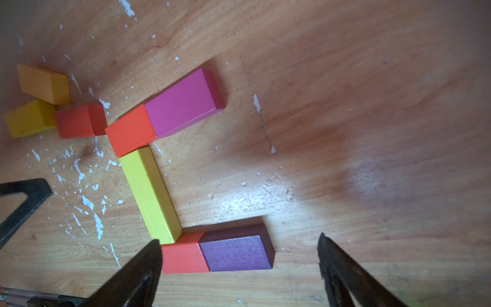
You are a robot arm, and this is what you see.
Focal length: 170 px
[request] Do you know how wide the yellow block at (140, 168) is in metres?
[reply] about 0.032 meters
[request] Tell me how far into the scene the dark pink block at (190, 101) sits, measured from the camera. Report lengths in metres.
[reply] about 0.125 meters
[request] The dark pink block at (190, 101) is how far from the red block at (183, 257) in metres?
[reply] about 0.134 meters
